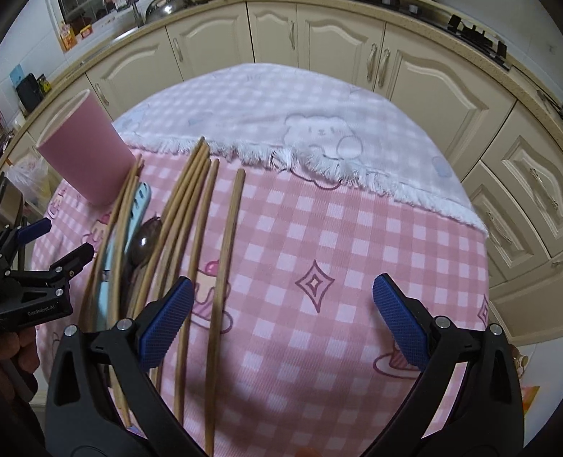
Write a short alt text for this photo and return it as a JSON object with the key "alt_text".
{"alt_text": "A black gripper with blue pads over a pink checkered cloth holding wooden sticks, other utensils and a pink cup, with cream kitchen cabinets behind."}

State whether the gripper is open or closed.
The gripper is open.

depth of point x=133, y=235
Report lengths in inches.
6.6 inches

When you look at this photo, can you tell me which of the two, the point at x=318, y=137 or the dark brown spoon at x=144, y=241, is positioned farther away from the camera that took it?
the point at x=318, y=137

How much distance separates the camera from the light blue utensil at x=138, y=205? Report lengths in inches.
7.2 inches

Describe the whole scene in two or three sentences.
A table covered with a pink checkered cloth stands in a kitchen, with a paler fringed cloth at its far end. Several wooden sticks, a dark spoon and a light blue utensil lie on the left side near a tipped pink cup. Cream cabinets and a countertop curve around the background, and a black gripper with blue pads reaches in from the bottom.

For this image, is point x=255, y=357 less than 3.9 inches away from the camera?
no

